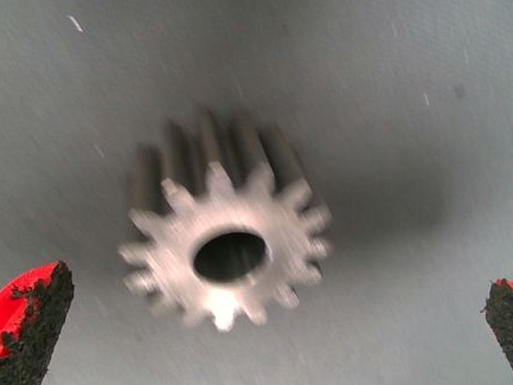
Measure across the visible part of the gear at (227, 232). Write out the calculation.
Physical size: about 4.5 cm
Endpoints: (214, 319), (245, 113)
Apparent size = sqrt((245 - 214)^2 + (319 - 113)^2) = 208 px
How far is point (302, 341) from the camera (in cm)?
15.0
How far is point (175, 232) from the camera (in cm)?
8.3
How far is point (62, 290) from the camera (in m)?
0.09
